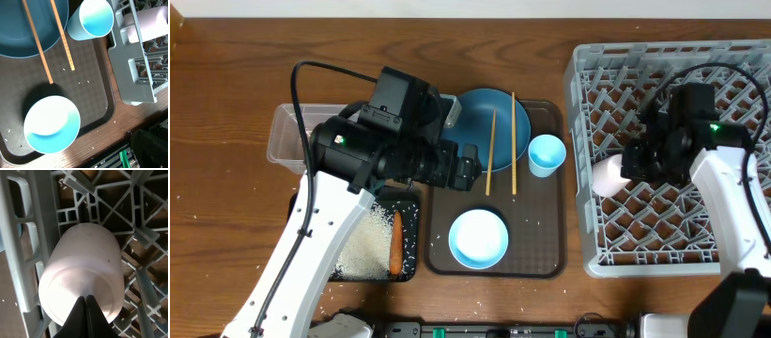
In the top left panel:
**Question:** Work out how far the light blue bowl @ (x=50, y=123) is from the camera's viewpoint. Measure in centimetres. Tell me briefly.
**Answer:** Looks like 34.2 cm.

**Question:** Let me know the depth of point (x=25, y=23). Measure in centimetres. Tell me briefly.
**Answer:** That's 30.0 cm.

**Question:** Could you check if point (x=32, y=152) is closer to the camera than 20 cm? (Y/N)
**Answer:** N

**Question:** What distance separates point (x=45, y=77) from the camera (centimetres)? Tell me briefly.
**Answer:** About 33.2 cm from the camera.

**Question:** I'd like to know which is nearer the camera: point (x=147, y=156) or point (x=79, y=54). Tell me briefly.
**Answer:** Point (x=147, y=156).

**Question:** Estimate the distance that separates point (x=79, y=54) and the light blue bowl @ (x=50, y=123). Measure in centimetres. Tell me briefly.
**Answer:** Around 17.7 cm.

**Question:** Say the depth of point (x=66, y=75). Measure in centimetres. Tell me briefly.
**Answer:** Looks like 35.6 cm.

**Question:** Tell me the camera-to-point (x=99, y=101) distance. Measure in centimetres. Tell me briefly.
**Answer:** Depth: 40.9 cm.

